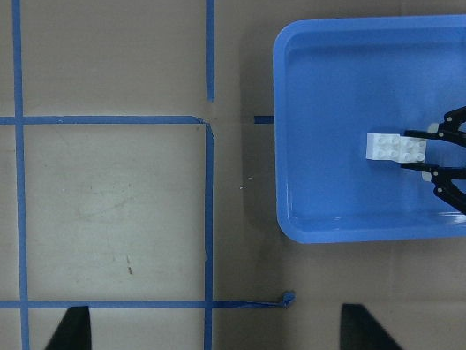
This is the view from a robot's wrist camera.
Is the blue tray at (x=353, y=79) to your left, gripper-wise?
Nope
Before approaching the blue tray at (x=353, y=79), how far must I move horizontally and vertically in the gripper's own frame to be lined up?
Move the gripper 195 millimetres right and 121 millimetres up.
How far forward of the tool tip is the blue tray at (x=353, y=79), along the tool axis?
About 372 millimetres along the axis.
